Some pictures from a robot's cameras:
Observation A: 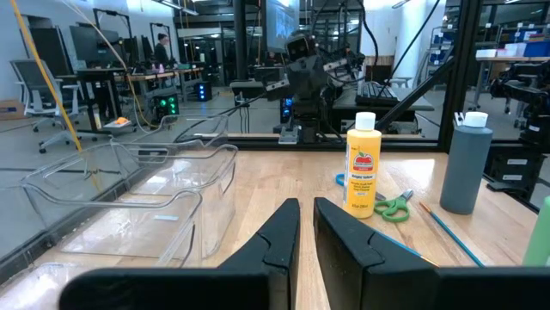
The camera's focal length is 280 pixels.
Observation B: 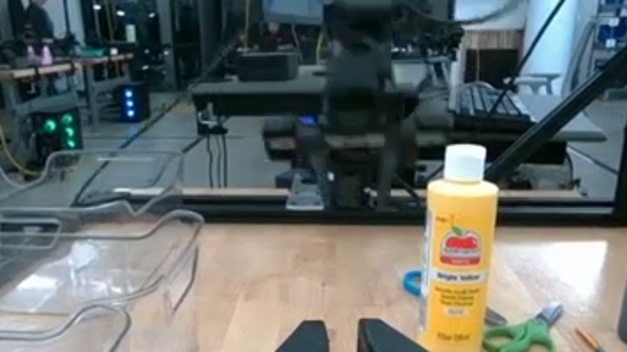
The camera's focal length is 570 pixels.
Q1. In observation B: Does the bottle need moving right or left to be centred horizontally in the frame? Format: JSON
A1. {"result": "left"}

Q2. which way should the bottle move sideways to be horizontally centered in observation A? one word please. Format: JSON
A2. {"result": "left"}

